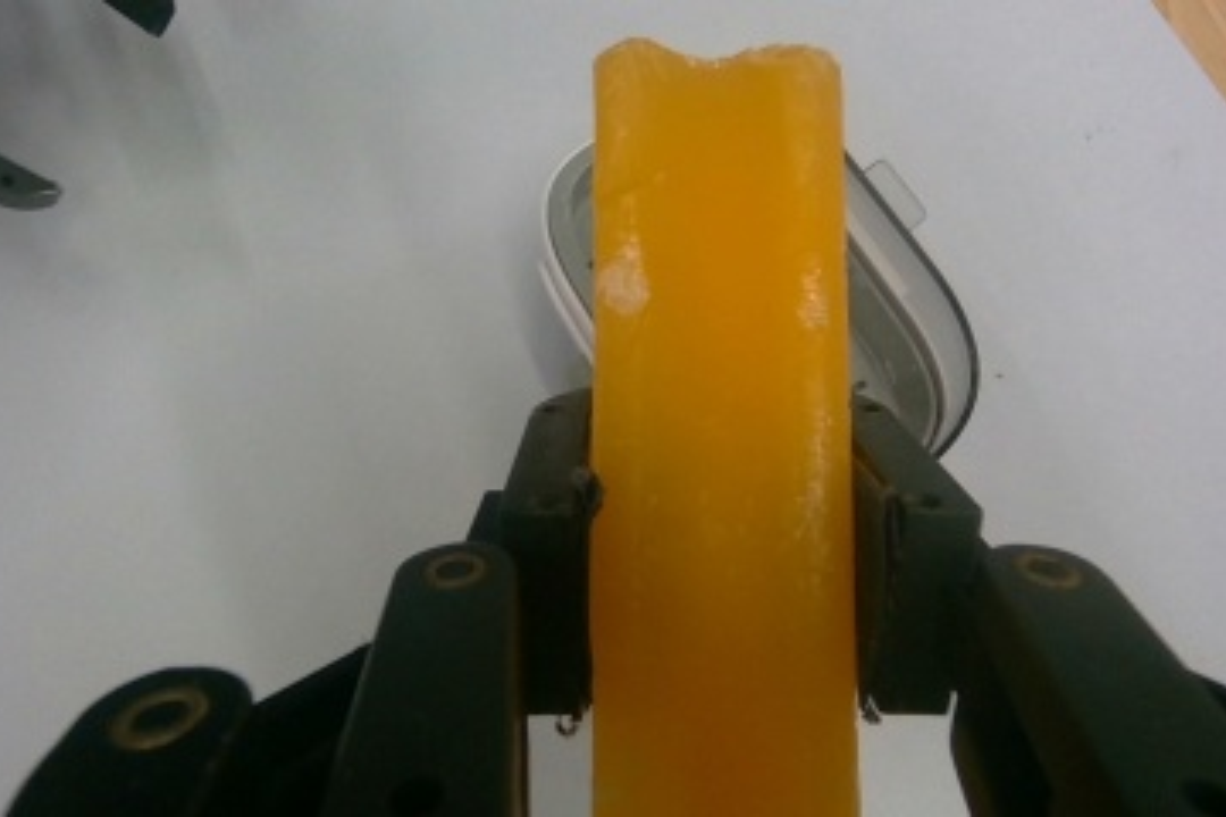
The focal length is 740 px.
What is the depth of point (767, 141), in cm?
8.4
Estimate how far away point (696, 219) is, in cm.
8.4
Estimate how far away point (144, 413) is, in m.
0.238
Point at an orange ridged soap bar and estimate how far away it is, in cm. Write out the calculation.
Location: (720, 556)
Endpoints: (594, 431), (849, 426)
Size in the image = sqrt((849 - 594)^2 + (431 - 426)^2) = 255 px
Physical size ≈ 2.9 cm
Distance from the camera = focal length * physical size / size in the image = 740 * 2.9 / 255 = 8.4 cm
